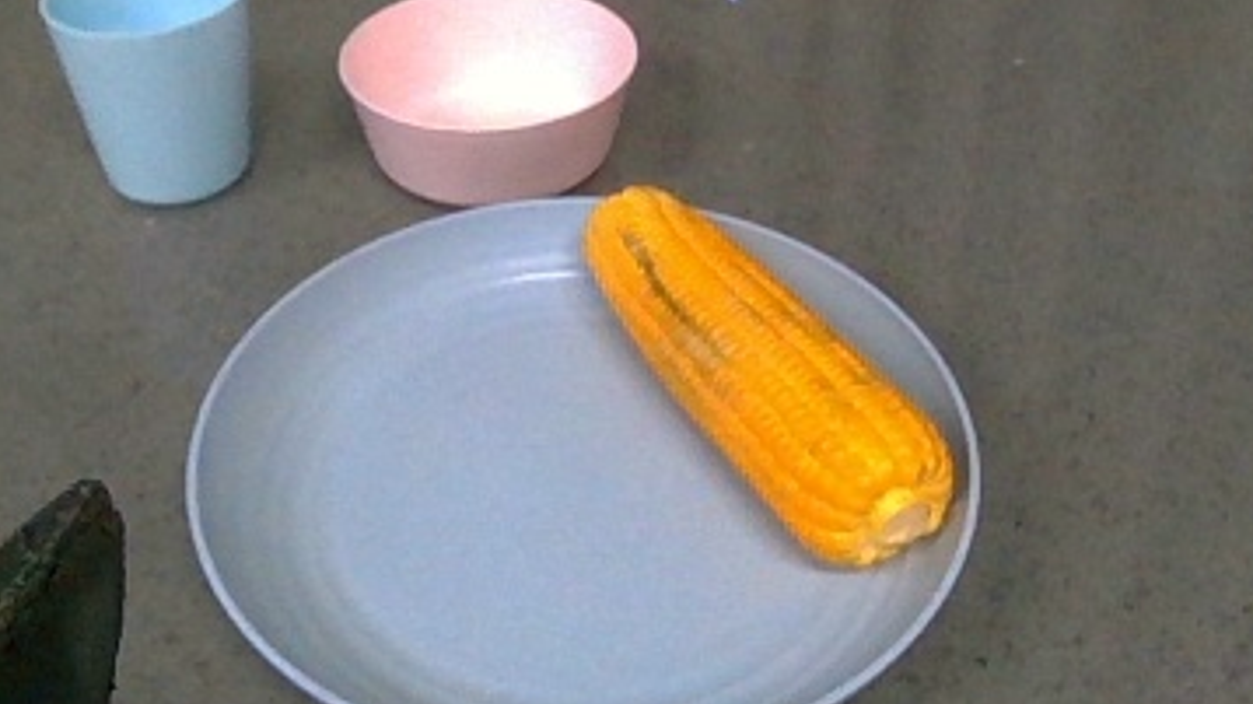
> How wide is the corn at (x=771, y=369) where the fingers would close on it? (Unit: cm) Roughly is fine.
5
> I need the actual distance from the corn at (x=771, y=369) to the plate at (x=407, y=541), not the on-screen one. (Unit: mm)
115
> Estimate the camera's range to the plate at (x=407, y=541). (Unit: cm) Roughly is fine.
40
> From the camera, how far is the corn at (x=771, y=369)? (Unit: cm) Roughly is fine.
40
